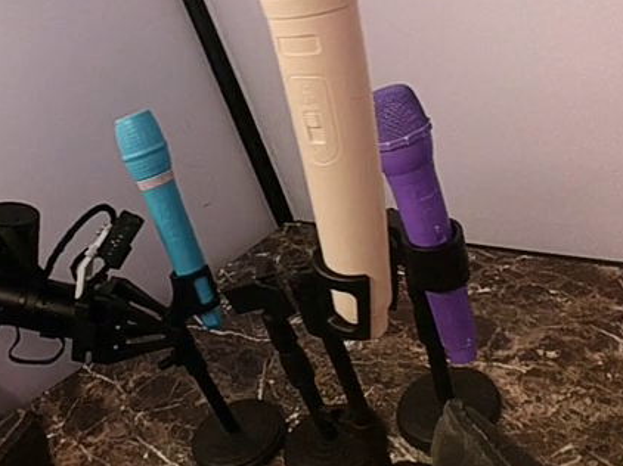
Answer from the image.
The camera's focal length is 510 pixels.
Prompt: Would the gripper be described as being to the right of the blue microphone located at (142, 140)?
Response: yep

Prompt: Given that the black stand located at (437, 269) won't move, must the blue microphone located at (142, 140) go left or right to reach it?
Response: right

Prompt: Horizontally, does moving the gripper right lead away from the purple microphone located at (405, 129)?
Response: nope

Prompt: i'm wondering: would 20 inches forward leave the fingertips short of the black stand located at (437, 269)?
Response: nope

